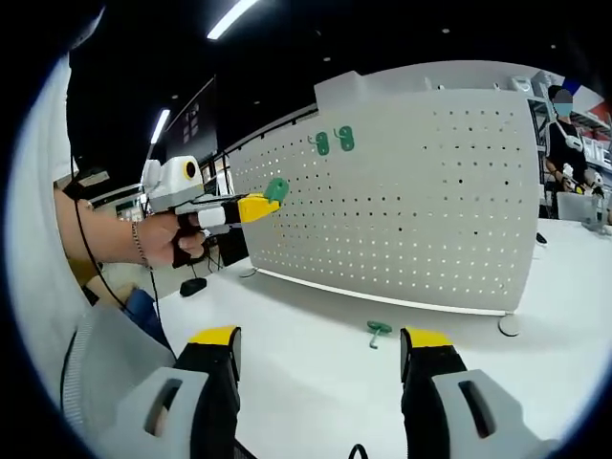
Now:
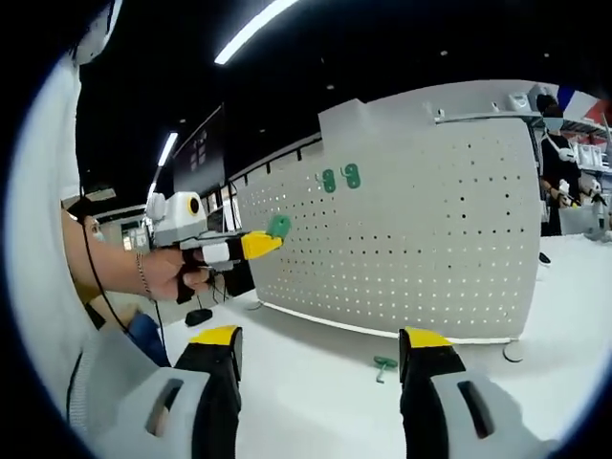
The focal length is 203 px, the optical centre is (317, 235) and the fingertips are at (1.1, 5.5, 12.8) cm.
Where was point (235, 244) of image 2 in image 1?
[232, 208]
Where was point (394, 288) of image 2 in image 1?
[388, 251]
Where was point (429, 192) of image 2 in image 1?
[425, 156]
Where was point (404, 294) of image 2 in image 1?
[399, 257]
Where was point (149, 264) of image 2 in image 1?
[144, 231]
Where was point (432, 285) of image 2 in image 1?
[427, 250]
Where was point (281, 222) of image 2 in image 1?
[279, 185]
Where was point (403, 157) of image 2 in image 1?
[398, 120]
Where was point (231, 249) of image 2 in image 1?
[228, 212]
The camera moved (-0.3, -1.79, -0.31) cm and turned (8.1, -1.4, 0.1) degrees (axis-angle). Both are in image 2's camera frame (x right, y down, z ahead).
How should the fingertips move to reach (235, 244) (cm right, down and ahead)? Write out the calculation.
Match in image 1: (232, 208)
Lens distortion: too large to triangulate
Depth by eye ≈ 22.7 cm
Right of the camera ≈ -9.7 cm
Down from the camera ≈ 1.1 cm
Offset = (right, down, depth) - fingertips = (-9.7, 1.1, 22.7) - (1.1, 5.5, 12.8) = (-10.8, -4.4, 9.9) cm
Between the fingers? no
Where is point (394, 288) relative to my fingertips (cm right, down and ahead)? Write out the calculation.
Match in image 1: (388, 251)
Lens distortion: small
Without the rotation = (388, 251) rotated by (-8.1, 1.4, -0.1) degrees = (395, 281)
Disparity in y = 281 - 288 = -7 px, too small to triangulate
Depth by eye ≈ 33.9 cm
Right of the camera ≈ 14.0 cm
Down from the camera ≈ 9.6 cm
Offset = (right, down, depth) - fingertips = (14.0, 9.6, 33.9) - (1.1, 5.5, 12.8) = (12.9, 4.1, 21.1) cm
Between the fingers? no
